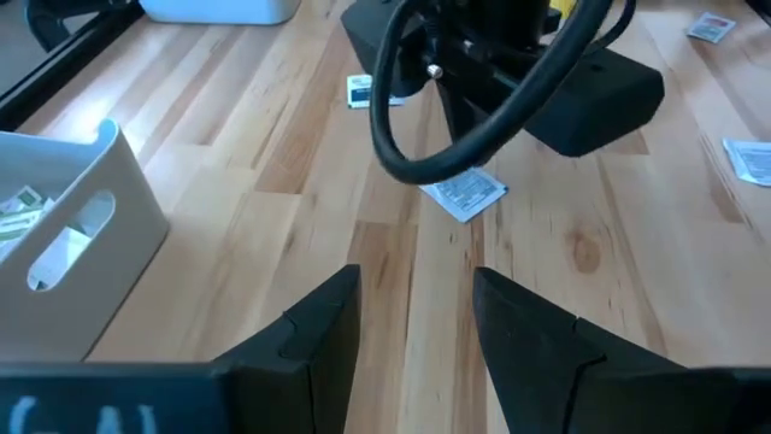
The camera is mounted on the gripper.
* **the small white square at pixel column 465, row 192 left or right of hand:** right
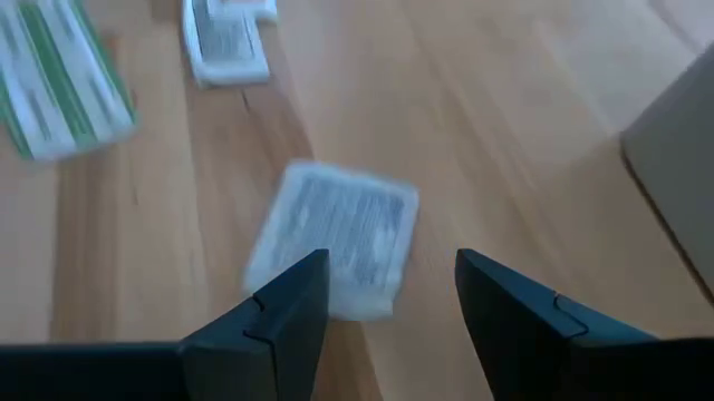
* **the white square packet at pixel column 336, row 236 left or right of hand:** left
